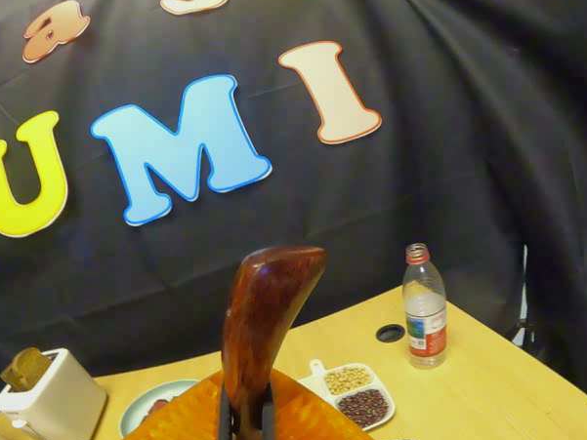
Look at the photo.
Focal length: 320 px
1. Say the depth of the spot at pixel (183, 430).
7.5 centimeters.
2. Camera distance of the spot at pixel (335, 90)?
69.3 centimeters.
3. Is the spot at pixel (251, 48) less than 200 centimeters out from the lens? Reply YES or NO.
YES.
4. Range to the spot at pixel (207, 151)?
65.2 centimeters.
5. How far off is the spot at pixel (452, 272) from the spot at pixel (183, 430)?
81.9 centimeters.
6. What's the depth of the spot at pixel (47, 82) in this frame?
53.6 centimeters.
